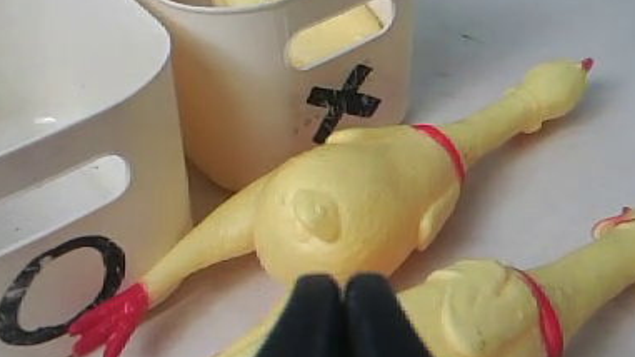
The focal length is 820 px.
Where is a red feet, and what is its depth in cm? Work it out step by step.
Pixel: (110, 324)
Endpoints: (81, 354), (146, 289)
Apparent size = √((146 - 81)² + (354 - 289)²) = 92 px
Actual size ≈ 4.4 cm
Depth = focal length · actual size / apparent size = 820 · 4.4 / 92 = 39.2 cm
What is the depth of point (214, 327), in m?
0.44
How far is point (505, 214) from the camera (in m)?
0.49
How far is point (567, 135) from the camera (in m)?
0.55
